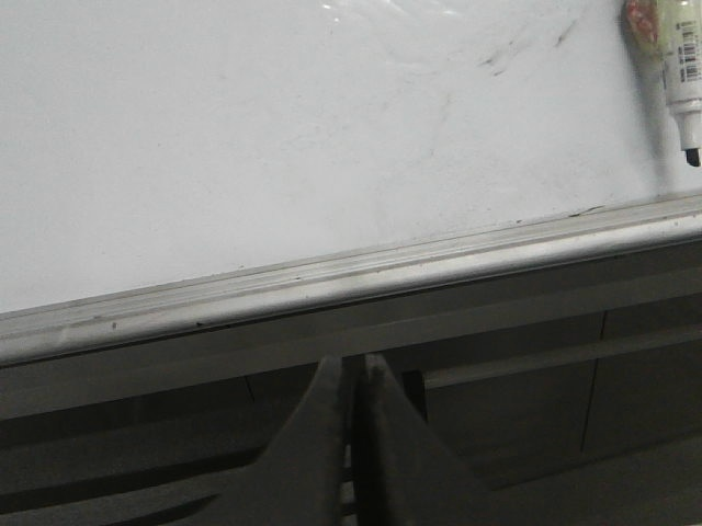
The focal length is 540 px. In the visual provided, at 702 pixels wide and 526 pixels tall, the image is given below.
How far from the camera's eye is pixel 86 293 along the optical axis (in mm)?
220

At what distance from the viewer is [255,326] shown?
21.7 centimetres

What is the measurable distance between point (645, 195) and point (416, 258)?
9.9cm

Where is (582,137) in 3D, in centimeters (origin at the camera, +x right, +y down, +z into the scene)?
(9.7, -4.4, 22.9)

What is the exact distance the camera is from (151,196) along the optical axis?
8.80 inches

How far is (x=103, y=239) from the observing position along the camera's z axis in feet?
0.730

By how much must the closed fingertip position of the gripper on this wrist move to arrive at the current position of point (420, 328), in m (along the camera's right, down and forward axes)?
(0.029, 0.003, 0.105)

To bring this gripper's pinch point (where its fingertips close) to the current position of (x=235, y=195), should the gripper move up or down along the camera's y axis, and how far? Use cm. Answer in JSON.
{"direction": "up", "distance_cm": 5.2}

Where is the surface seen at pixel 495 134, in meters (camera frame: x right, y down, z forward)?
(0.060, -0.045, 0.228)

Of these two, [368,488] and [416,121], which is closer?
[368,488]

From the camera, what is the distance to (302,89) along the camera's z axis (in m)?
0.226

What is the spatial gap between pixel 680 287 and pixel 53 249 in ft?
0.842

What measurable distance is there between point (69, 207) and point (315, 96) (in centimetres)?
11.0

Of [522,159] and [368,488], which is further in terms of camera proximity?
[522,159]

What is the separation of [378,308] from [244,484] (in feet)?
0.501

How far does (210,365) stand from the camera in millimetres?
216

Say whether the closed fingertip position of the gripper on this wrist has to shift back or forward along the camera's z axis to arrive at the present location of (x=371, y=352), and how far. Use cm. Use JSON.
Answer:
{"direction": "forward", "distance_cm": 10.3}

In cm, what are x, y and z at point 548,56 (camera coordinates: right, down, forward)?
(8.3, -7.8, 23.0)

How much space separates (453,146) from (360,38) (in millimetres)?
60

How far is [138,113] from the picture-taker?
224mm

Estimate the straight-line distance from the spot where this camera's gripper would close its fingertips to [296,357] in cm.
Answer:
10.5

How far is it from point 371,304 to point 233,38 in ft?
0.405

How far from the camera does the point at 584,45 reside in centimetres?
23.0

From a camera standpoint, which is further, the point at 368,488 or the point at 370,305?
the point at 370,305

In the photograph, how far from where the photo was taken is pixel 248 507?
6.2 centimetres
